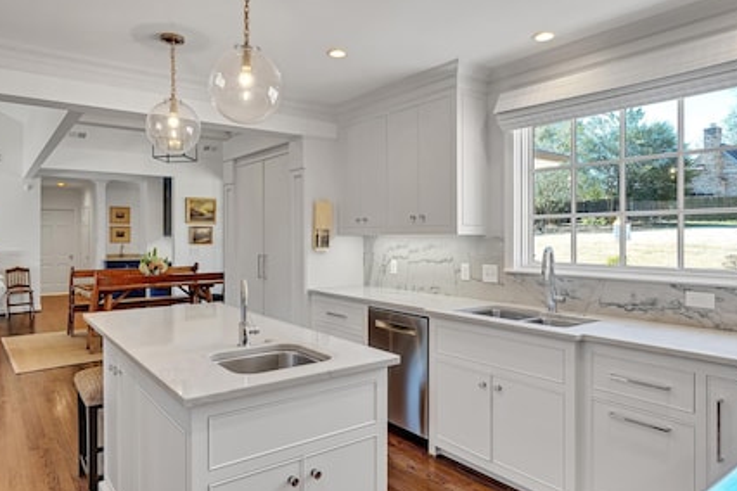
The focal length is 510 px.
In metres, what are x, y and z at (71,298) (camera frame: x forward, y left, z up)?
(6.44, 3.91, -0.69)

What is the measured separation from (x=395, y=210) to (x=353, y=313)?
33.6 inches

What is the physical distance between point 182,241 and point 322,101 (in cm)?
599

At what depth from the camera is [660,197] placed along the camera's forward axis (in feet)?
9.73

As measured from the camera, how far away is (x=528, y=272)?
133 inches

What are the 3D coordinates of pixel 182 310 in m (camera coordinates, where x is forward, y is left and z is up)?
(2.95, 1.11, -0.38)

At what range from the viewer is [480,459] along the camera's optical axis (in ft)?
9.59

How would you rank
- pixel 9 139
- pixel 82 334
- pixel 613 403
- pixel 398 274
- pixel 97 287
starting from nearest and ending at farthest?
pixel 613 403
pixel 398 274
pixel 97 287
pixel 82 334
pixel 9 139

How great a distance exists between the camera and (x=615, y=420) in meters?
2.40

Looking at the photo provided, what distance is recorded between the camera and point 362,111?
418 cm

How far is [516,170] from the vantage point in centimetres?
350

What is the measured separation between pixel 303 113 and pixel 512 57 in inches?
69.0

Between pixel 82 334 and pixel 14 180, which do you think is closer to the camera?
pixel 82 334

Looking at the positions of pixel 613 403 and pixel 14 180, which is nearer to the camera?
pixel 613 403

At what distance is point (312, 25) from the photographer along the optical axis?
8.88 feet

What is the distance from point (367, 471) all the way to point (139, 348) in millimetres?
1007

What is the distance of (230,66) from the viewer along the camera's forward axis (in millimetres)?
2014

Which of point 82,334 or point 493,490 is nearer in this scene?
point 493,490

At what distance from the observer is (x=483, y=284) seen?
3.66 m

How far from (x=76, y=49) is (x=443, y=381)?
2.98m

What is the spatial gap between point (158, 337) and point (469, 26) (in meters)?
2.26

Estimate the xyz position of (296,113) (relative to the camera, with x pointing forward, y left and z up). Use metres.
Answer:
(4.21, 0.61, 1.11)

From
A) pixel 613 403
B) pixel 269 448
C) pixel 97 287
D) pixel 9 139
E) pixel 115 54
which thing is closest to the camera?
pixel 269 448
